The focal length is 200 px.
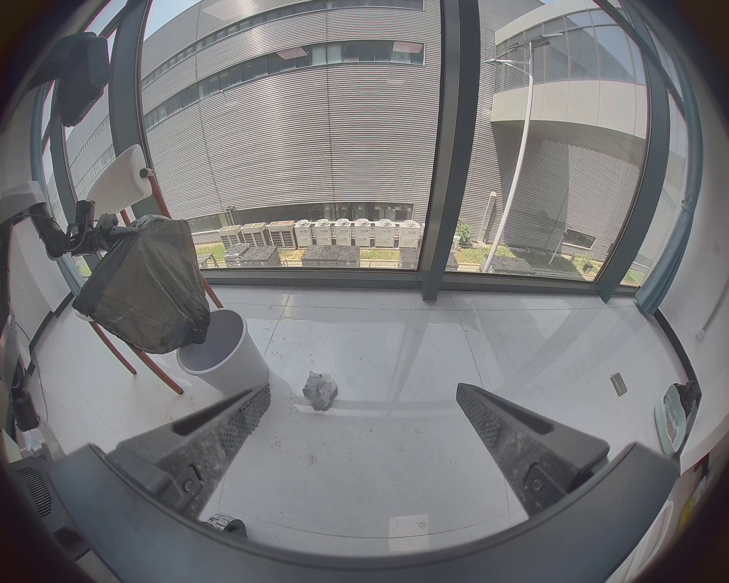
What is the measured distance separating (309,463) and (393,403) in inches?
11.75

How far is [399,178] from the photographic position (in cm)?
71.3

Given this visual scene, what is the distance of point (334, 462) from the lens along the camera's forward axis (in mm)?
426

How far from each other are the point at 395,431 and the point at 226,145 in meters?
1.23

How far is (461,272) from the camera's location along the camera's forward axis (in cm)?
96.2

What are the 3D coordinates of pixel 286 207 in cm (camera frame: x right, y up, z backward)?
(-34.6, 37.6, -80.5)

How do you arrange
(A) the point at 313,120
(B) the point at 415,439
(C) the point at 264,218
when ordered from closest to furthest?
(B) the point at 415,439
(A) the point at 313,120
(C) the point at 264,218

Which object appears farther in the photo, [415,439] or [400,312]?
[400,312]

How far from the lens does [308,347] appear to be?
710 mm

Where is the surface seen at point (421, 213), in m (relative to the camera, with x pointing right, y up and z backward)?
(0.248, 0.339, -0.801)

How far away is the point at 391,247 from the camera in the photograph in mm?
912

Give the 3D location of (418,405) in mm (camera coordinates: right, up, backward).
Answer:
(169, -349, -547)

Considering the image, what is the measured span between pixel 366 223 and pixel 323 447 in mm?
839

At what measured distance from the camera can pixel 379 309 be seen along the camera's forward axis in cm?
85.8

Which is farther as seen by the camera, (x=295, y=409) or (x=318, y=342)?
(x=318, y=342)

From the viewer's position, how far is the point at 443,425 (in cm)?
49.5

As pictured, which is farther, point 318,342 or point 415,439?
point 318,342

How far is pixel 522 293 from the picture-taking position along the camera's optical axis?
92.9 centimetres

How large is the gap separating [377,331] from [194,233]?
3.689 feet

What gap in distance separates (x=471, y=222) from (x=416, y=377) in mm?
693

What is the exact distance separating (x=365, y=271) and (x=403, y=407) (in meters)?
0.64

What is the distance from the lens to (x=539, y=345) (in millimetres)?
673

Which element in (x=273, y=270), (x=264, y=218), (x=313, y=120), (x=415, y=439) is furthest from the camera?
(x=273, y=270)
